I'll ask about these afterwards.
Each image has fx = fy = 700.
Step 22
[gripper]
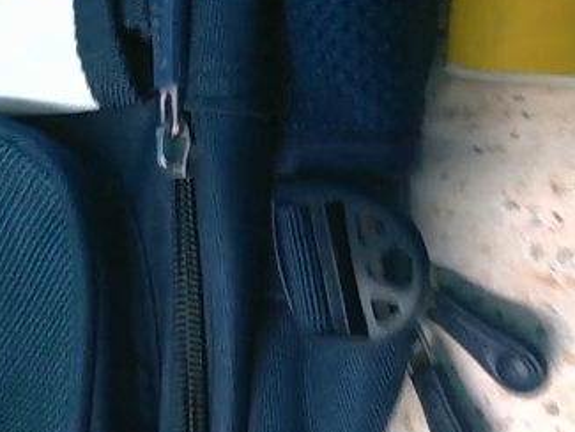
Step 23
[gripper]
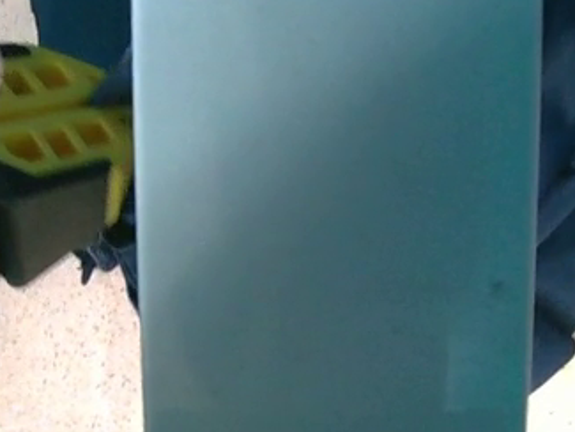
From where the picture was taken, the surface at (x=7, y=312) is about 62.9 cm away.
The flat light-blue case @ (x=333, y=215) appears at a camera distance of 5.4 cm.
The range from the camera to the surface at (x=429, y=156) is 5.3 cm.
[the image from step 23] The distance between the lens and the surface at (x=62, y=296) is 55.5 cm.
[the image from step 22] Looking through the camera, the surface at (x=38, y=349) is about 16.7 cm away.
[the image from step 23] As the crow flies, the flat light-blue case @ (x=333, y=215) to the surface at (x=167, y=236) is 1.3 cm.
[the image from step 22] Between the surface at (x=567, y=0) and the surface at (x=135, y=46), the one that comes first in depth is the surface at (x=567, y=0).
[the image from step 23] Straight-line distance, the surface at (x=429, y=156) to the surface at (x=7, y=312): 63.9 cm.
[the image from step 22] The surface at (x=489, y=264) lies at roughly 15.2 cm from the camera.
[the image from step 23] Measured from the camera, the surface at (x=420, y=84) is 5.3 cm away.
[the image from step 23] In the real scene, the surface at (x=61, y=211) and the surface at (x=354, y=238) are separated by 16.5 cm, point to point.
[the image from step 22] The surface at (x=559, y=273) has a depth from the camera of 14.4 cm.
